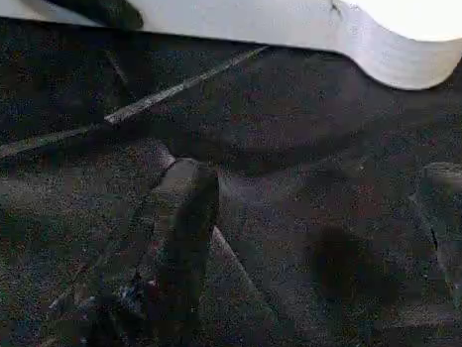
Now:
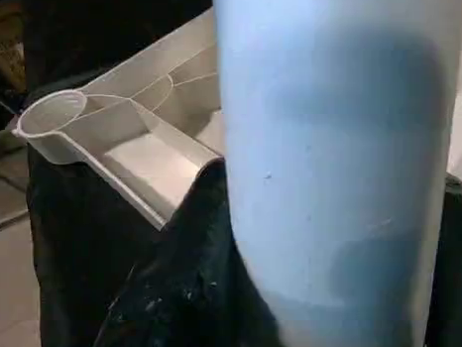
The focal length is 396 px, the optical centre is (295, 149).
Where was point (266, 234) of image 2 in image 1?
out of view
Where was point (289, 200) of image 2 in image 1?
out of view
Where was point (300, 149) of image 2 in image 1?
out of view
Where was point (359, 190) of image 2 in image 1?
out of view
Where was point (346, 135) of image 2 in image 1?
out of view
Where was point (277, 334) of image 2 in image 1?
out of view
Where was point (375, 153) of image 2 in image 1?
out of view
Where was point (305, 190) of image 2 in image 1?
out of view
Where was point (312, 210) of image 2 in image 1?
out of view
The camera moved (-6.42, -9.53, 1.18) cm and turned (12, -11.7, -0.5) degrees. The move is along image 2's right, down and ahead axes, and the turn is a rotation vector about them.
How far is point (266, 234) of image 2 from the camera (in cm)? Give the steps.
Same point in image 1: out of view, so can't triangulate
Depth by eye ≈ 6.8 cm
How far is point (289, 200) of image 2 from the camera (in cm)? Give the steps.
Same point in image 1: out of view, so can't triangulate
Depth by eye ≈ 6.4 cm
